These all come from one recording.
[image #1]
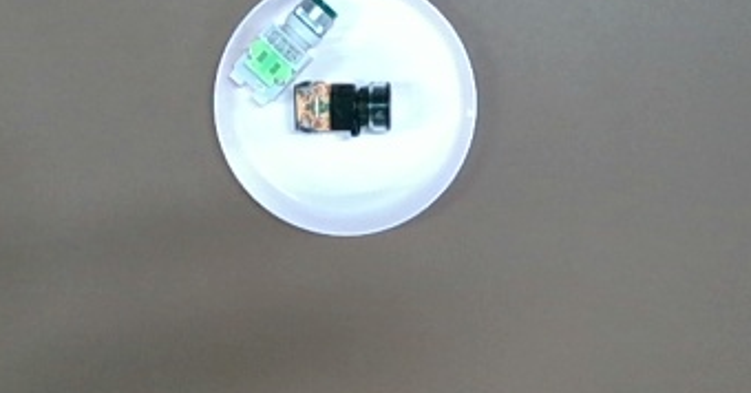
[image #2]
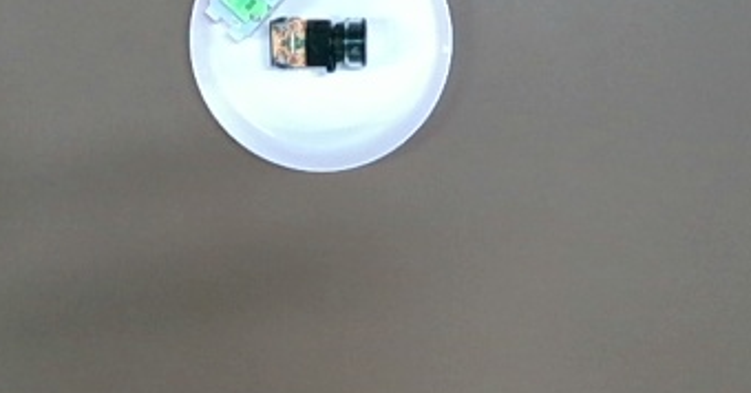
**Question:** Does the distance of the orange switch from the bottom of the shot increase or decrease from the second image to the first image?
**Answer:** decrease

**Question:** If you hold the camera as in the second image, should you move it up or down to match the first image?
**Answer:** up

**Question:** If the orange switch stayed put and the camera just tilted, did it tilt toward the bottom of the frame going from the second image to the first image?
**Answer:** no

